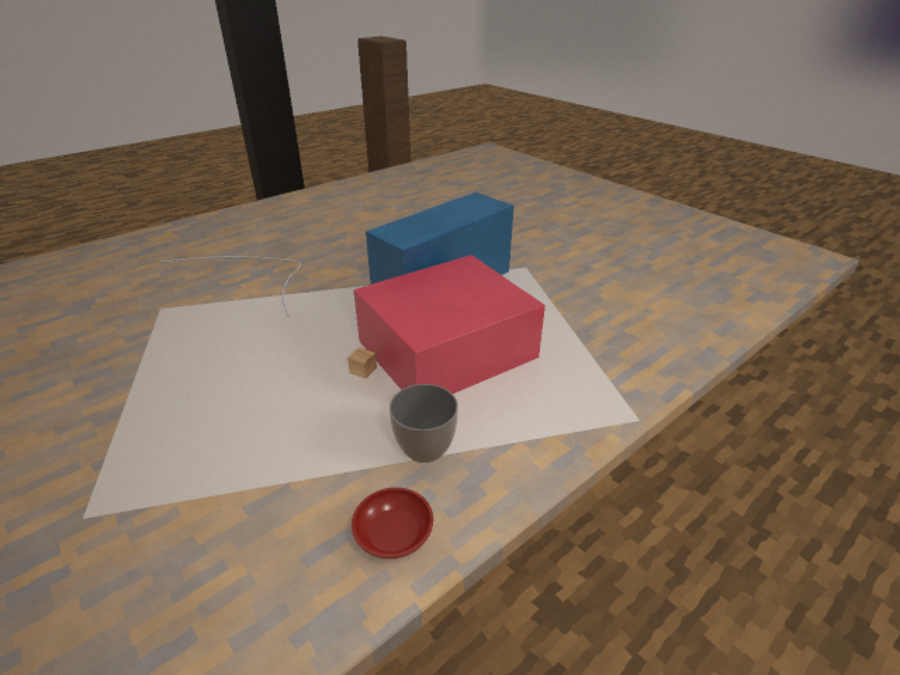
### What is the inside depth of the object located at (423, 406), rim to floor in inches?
about 2.5 in

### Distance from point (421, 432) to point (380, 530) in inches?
about 4.3 in

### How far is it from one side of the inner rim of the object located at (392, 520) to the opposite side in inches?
about 3.1 in

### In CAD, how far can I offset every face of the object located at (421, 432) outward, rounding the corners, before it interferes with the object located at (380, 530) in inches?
about 1.8 in

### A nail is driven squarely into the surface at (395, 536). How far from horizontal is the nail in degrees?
about 90°

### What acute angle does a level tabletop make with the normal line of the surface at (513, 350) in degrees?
about 0°

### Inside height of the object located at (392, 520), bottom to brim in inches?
about 0.6 in

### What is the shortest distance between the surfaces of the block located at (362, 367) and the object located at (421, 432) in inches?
about 4.8 in

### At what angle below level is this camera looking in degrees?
about 35°

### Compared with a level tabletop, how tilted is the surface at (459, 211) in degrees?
about 0°

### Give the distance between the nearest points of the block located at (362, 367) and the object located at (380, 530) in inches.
about 8.6 in

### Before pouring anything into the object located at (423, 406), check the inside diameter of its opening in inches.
about 3.0 in

